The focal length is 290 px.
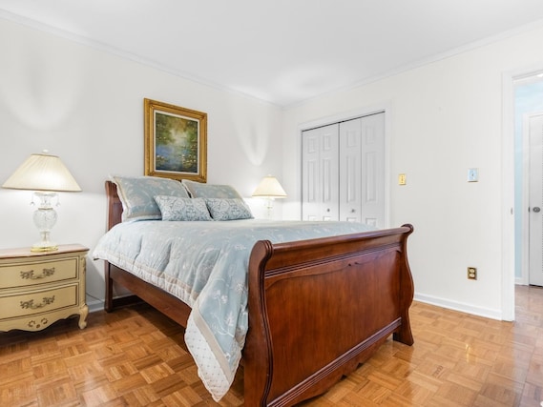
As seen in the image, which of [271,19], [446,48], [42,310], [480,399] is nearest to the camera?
[480,399]

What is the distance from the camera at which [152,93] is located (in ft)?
9.61

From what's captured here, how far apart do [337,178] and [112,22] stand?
2.82 meters

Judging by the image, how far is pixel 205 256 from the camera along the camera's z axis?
1.31m

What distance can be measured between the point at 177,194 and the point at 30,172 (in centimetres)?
108

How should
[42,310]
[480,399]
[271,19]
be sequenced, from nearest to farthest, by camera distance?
[480,399]
[42,310]
[271,19]

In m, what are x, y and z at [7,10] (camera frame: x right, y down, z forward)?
(-1.99, -1.45, 2.09)

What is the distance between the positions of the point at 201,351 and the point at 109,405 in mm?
664

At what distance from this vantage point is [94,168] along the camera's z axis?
254 centimetres

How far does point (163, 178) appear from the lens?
275 centimetres

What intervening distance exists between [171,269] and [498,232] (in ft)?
8.69

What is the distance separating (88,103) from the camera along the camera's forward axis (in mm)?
2502

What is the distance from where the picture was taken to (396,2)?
2.09 metres

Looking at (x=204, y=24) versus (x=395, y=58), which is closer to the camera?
(x=204, y=24)

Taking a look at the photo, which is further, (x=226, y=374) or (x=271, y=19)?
(x=271, y=19)

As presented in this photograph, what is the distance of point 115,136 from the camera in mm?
2679

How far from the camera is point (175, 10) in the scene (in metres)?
2.15

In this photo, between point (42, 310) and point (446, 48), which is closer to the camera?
point (42, 310)

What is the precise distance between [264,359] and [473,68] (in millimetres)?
3012

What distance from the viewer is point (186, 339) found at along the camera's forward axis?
1.10 meters

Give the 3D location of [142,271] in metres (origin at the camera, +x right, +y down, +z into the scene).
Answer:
(-0.81, 0.42, 1.77)

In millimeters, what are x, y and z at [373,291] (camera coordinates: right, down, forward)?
(607, 524, 1756)

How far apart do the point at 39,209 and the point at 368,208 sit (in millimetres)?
3142
